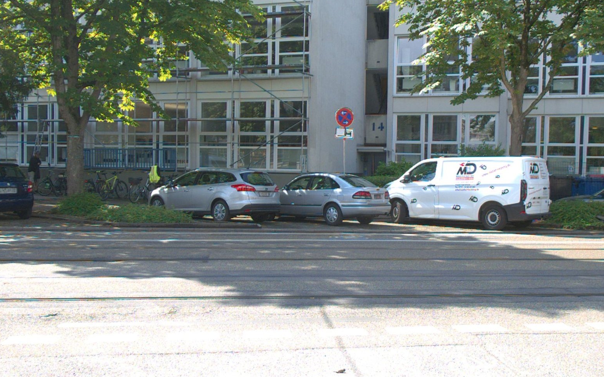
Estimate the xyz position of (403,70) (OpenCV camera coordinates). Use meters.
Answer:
(5.36, -5.92, 33.02)

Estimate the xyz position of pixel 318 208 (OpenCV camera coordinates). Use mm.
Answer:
(478, 546, 17952)

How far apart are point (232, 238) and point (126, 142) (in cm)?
1635

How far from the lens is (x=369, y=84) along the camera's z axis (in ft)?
115

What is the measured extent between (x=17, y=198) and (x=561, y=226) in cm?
1504

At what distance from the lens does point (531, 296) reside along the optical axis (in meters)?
7.62

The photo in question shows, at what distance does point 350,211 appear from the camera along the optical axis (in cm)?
1723

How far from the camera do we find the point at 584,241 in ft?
46.5

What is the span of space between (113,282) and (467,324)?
15.0 feet

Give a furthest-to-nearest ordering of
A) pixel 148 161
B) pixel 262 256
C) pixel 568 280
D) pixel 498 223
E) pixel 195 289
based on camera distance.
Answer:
pixel 148 161 > pixel 498 223 > pixel 262 256 > pixel 568 280 > pixel 195 289

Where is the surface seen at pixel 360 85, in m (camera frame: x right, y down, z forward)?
(2.99, -4.97, 31.96)

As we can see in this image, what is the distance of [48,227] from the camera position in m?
15.4

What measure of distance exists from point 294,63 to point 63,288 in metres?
19.7

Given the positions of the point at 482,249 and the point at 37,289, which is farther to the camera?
the point at 482,249

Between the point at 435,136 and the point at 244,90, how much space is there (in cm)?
1395

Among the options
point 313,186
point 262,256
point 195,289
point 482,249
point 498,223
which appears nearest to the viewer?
point 195,289

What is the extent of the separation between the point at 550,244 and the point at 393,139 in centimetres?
1871

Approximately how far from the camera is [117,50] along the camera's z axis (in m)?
18.2

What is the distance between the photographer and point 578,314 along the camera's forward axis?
676 centimetres

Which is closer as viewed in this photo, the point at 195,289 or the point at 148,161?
the point at 195,289

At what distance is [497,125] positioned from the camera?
29936 millimetres

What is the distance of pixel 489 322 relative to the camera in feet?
21.0

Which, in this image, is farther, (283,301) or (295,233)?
(295,233)
